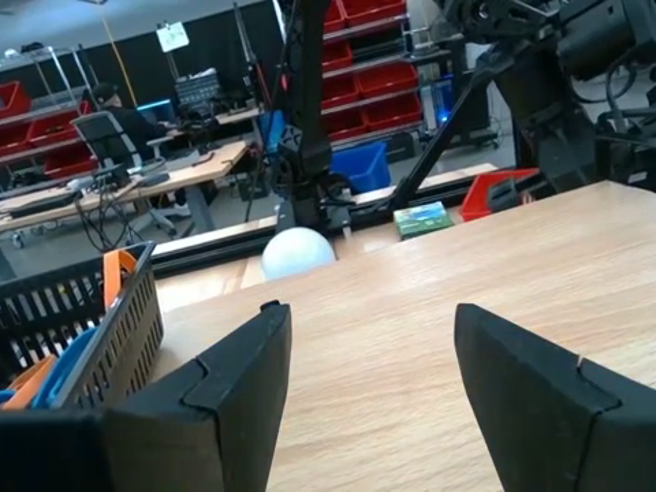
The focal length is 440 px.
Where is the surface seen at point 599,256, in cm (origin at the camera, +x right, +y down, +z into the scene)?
(13.3, 0.5, 21.3)

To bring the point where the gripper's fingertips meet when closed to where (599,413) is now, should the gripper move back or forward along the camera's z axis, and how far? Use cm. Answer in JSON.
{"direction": "back", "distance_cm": 5.3}

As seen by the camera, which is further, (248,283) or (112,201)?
(112,201)

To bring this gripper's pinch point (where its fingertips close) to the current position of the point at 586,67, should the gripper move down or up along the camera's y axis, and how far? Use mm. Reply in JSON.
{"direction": "up", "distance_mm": 169}

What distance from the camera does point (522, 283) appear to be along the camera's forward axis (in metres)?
0.209

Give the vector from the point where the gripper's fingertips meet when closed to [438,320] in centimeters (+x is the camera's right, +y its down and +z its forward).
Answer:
(3.8, 1.4, 9.0)

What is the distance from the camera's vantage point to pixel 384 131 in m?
3.747

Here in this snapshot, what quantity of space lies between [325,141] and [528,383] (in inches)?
25.70

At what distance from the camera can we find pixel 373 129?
3.754 metres

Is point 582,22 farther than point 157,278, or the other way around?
point 157,278

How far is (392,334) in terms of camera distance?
0.650 ft

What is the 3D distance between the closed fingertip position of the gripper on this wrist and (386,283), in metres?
0.136

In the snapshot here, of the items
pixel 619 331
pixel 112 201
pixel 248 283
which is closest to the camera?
pixel 619 331

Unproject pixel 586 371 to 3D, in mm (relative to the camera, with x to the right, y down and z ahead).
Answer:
(41, 20, 69)

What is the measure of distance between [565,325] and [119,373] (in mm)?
174

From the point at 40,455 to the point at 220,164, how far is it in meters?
2.010

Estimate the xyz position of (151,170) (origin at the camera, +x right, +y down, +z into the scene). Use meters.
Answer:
(-0.880, -0.377, 2.212)

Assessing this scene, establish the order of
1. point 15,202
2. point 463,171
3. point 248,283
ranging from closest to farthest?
point 248,283 < point 463,171 < point 15,202

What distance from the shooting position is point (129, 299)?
19.0 cm

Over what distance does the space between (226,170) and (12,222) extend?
95.2cm

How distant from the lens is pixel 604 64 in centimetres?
35.7

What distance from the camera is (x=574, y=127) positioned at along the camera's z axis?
396 mm

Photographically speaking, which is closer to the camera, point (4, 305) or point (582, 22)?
point (4, 305)

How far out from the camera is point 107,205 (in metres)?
1.882

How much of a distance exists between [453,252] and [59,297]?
0.221 m

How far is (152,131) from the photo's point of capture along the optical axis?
11.307 ft

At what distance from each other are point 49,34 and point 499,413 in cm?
521.5
